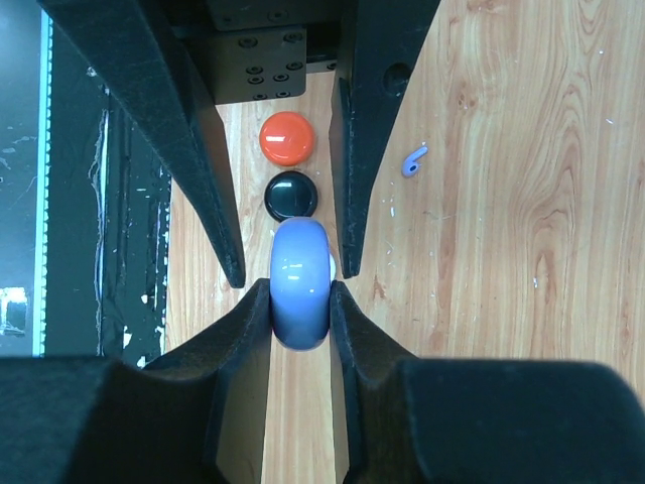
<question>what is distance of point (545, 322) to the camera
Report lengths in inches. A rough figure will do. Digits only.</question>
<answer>15</answer>
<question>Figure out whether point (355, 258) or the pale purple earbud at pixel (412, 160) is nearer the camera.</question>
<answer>point (355, 258)</answer>
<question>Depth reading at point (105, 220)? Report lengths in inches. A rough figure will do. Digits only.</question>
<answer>15</answer>
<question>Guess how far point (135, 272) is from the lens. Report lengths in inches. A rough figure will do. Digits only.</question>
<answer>15</answer>
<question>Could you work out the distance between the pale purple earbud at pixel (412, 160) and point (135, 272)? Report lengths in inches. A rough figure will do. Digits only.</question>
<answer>11</answer>
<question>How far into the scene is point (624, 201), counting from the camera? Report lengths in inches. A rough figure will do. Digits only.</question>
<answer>14</answer>
